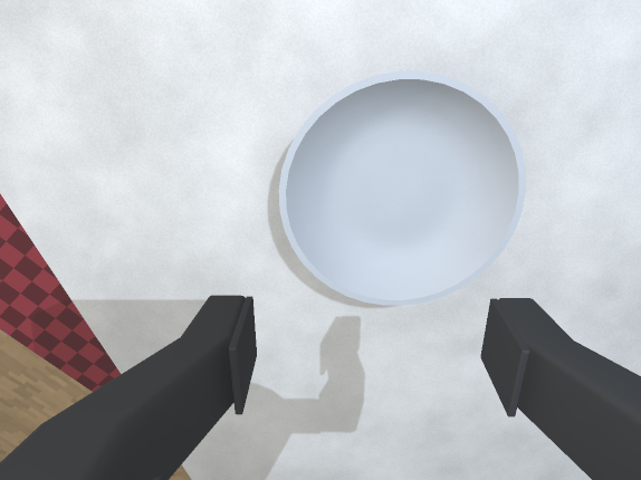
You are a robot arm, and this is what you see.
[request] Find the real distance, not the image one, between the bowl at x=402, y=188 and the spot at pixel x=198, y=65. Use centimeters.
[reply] 10.3 cm
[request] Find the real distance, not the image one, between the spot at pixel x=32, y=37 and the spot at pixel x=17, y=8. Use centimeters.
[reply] 1.1 cm
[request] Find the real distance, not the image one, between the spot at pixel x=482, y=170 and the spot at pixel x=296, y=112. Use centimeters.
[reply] 8.6 cm
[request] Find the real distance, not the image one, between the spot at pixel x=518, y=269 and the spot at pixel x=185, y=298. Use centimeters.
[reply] 17.2 cm
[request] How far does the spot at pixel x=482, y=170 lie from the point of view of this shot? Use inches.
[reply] 7.6 in
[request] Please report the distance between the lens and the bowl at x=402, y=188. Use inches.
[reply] 8.0 in
